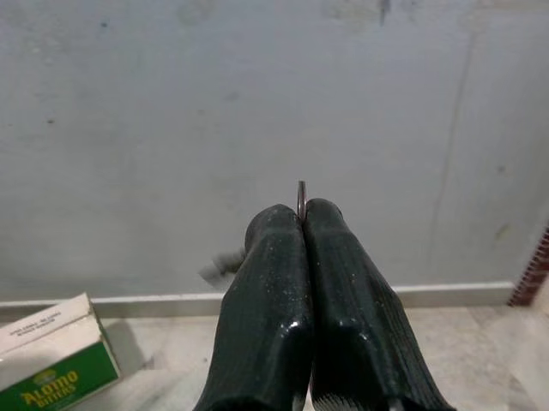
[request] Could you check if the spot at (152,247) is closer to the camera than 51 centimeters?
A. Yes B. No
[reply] B
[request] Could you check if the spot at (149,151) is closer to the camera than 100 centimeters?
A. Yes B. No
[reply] A
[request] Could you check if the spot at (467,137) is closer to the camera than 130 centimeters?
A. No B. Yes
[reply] B
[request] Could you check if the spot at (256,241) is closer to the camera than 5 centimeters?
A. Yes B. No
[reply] B
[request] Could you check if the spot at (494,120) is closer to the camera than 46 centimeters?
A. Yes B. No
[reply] B
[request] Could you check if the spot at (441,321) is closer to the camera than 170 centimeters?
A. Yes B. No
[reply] A
